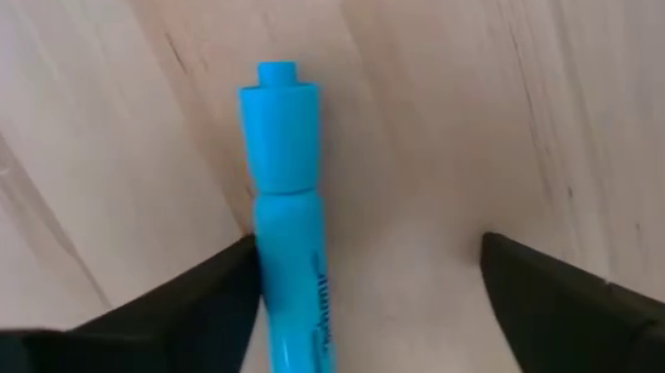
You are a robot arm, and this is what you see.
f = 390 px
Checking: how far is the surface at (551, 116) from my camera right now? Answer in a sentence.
The camera sees the surface at (551, 116) at a depth of 9.9 centimeters.
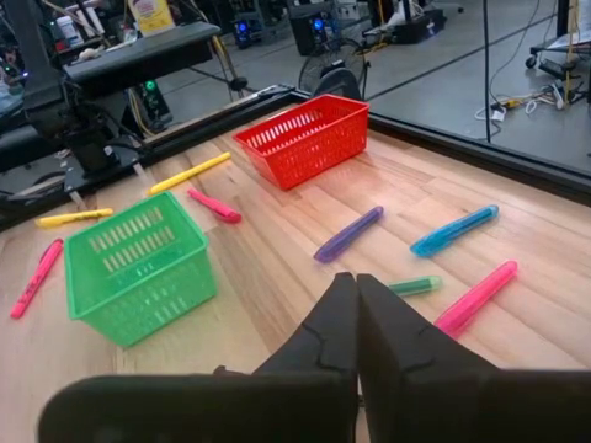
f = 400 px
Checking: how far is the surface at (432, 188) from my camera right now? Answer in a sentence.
The camera sees the surface at (432, 188) at a depth of 40.0 centimeters.
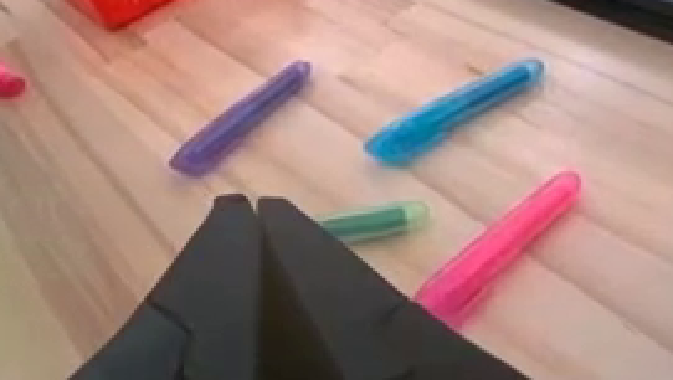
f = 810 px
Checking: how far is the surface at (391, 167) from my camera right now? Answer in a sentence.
The camera sees the surface at (391, 167) at a depth of 33.8 centimeters.
